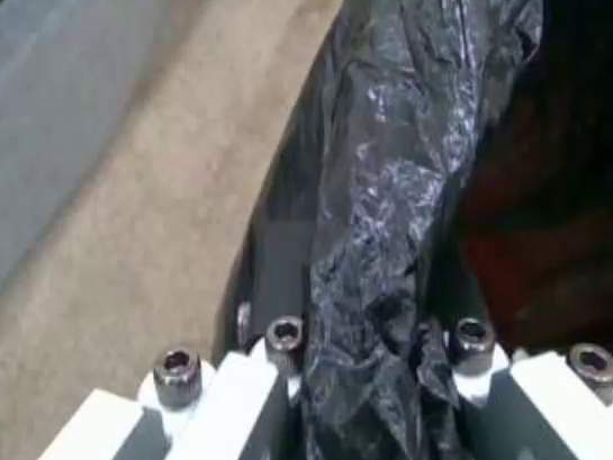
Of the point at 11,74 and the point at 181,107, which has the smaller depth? The point at 11,74 is nearer the lens.
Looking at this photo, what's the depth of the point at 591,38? 180 mm from the camera.
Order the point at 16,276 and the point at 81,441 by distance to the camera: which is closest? The point at 81,441, by the look of it.
